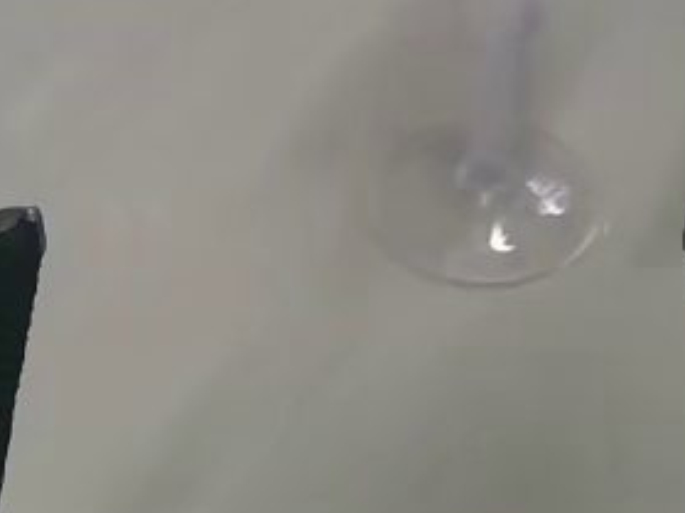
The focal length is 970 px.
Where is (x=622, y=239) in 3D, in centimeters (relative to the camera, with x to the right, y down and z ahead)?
(7.8, -0.5, 27.6)

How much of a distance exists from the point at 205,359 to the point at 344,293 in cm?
4.2

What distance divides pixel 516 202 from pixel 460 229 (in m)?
0.020

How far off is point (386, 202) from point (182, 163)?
0.067 meters

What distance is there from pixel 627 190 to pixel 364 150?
0.079 metres

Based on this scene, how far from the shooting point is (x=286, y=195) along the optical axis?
0.293m

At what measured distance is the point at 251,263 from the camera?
27.6cm

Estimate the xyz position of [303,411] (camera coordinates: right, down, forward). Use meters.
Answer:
(-0.010, 0.038, 0.244)

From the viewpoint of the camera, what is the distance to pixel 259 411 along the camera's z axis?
244 millimetres

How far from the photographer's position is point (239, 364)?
25.3cm

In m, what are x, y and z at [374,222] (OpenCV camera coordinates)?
(0.009, -0.010, 0.283)

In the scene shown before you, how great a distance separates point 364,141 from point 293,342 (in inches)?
3.13

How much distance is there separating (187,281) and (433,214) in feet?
0.240

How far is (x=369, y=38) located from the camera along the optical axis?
342 millimetres

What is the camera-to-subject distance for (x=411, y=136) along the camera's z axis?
306 millimetres

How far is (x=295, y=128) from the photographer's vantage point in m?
0.313

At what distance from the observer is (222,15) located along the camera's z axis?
0.358 m

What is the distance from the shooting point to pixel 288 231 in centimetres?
28.3
